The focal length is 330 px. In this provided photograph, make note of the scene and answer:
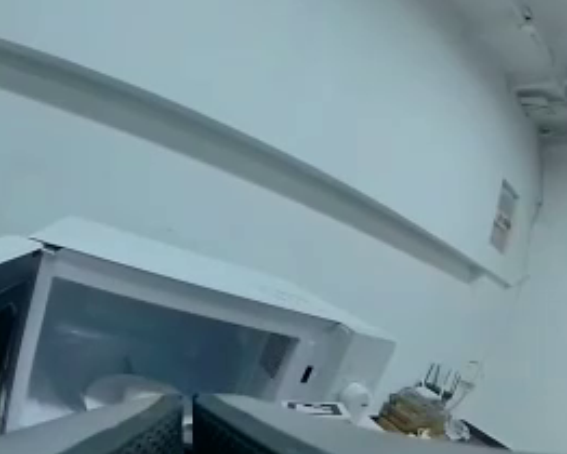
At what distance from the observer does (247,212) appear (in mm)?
1593

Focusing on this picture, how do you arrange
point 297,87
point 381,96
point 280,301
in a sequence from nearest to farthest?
point 280,301
point 297,87
point 381,96

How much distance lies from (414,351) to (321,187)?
160.5 cm

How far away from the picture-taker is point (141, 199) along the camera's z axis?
1.297 meters

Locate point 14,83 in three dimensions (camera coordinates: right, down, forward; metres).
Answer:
(-1.023, -0.605, 0.944)

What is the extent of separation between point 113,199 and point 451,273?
8.332 ft

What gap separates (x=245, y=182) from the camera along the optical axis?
5.136 ft

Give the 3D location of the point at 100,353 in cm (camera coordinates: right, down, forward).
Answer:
(-28.5, 20.9, 44.6)

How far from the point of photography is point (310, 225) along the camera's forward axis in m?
1.813

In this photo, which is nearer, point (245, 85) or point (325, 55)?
point (245, 85)

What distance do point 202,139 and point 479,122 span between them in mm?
2109

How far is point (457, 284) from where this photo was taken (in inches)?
107.11

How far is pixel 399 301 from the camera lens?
232.1 centimetres

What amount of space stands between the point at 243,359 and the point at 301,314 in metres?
0.157

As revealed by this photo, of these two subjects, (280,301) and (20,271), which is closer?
(20,271)

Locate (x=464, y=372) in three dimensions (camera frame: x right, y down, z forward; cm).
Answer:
(175.5, 132.0, 292.2)

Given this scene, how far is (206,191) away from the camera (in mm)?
1462

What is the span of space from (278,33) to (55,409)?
5.215 feet

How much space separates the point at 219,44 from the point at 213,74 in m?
0.141

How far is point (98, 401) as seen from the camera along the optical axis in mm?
314

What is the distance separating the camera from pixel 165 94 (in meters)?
1.161

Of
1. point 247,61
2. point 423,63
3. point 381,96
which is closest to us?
point 247,61

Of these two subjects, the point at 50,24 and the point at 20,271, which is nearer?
the point at 20,271
